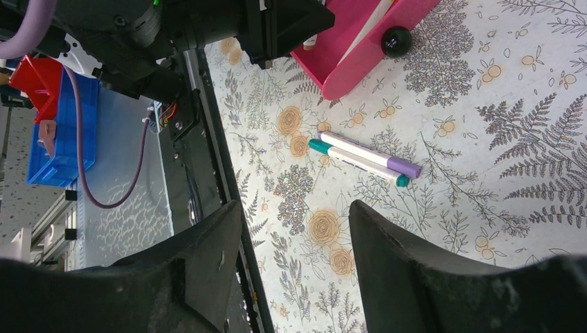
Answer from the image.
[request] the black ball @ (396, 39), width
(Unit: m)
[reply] 0.029
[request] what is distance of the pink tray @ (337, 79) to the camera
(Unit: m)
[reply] 0.318
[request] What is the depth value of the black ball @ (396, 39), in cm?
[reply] 28.9
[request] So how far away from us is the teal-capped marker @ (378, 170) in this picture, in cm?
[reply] 30.0
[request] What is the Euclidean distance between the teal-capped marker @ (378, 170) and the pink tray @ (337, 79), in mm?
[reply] 105
